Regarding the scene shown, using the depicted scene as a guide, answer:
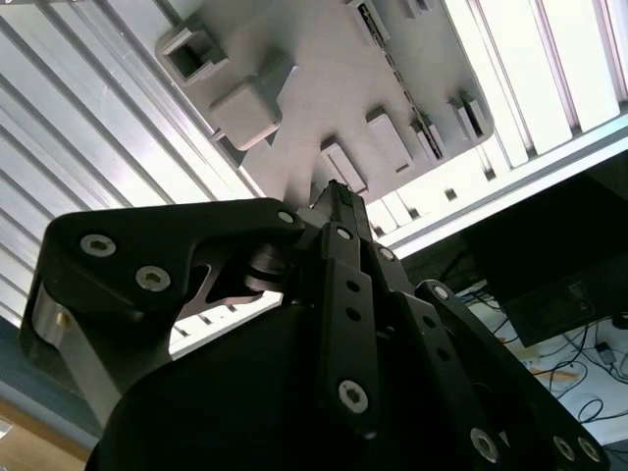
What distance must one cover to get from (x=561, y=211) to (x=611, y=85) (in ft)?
3.215

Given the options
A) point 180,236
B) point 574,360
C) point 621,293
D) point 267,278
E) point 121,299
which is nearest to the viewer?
point 121,299

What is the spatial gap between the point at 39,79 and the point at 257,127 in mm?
256

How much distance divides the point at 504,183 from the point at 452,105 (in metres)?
0.105

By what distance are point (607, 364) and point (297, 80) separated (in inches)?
66.49

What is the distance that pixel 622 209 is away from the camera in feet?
3.380

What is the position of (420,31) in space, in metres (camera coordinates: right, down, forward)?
(0.083, -0.154, 0.297)

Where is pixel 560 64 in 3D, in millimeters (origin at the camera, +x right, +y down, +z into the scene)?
(201, -136, 311)

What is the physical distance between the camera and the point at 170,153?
36.4 cm

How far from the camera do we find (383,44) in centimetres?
28.8

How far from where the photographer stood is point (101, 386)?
0.070 metres

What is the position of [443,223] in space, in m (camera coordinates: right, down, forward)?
(0.133, -0.009, 0.397)

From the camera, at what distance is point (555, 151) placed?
0.352 metres

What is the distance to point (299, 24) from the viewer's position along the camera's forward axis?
0.298 meters

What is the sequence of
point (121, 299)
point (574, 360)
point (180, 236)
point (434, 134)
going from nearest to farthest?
1. point (121, 299)
2. point (180, 236)
3. point (434, 134)
4. point (574, 360)

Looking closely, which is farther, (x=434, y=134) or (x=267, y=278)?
(x=434, y=134)

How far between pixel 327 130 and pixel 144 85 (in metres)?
0.162

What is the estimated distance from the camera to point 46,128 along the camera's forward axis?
13.92 inches

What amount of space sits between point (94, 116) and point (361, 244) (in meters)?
0.321

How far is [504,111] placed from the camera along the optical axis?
0.333m

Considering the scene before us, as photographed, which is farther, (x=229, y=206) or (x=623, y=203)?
(x=623, y=203)

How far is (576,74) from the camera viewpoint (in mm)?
315

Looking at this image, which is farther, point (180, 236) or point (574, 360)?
point (574, 360)
